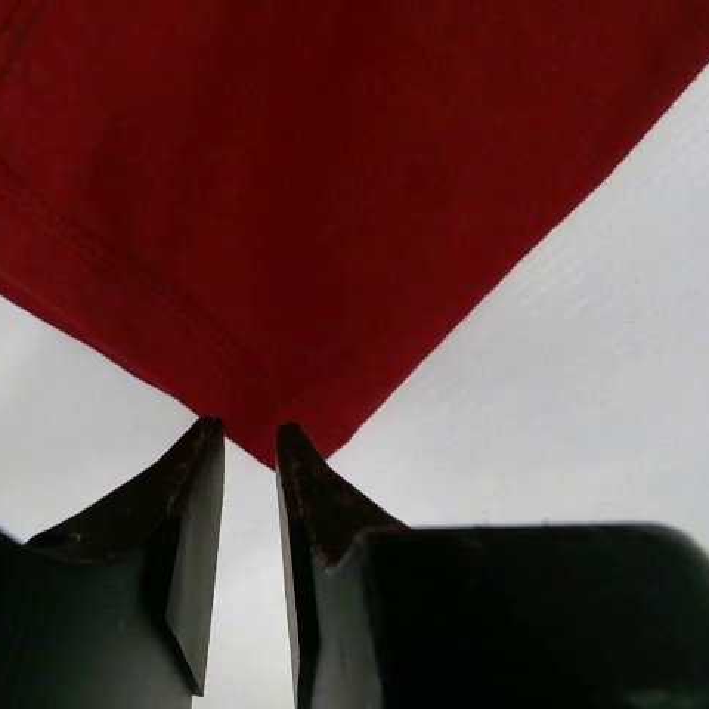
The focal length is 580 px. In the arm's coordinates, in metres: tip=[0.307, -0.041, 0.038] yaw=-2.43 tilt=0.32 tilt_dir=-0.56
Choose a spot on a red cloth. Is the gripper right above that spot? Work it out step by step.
Red cloth: at (257, 198)
Going straight down, the gripper lands at: (258, 386)
Error right in the image ≈ 0.001 m
Error up in the image ≈ 0.053 m
Image right, in the arm's axes = (cos(yaw), sin(yaw)) = (cos(-2.43), sin(-2.43)) = (-0.757, -0.653)
Image up, in the arm's axes = (-sin(yaw), cos(yaw)) = (0.653, -0.757)
Move = error right × image right + error up × image up = 0.001 × (-0.757, -0.653) + 0.053 × (0.653, -0.757) = (0.034, -0.041) m
Target = tip + move = (0.307, -0.041) + (0.034, -0.041) = (0.341, -0.082) m
Length of the move = √(0.034² + (-0.041)²) = 0.053 m
Lined up (within 0.02 m)? 0.053 ≥ 0.02, so no
